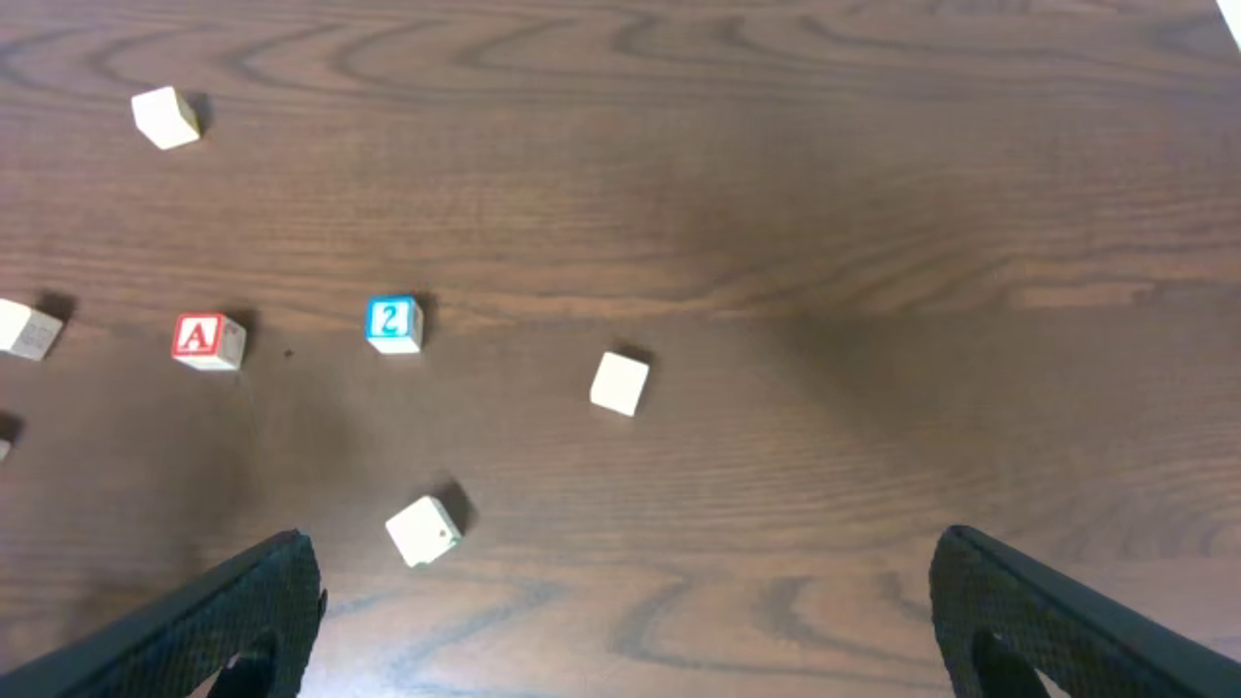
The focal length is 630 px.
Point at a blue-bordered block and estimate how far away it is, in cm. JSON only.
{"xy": [394, 313], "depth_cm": 42.2}
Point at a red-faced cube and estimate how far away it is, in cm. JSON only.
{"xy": [208, 338], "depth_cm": 41.5}
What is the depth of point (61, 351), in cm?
44.1
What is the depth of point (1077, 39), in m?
0.559
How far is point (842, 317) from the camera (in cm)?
46.3
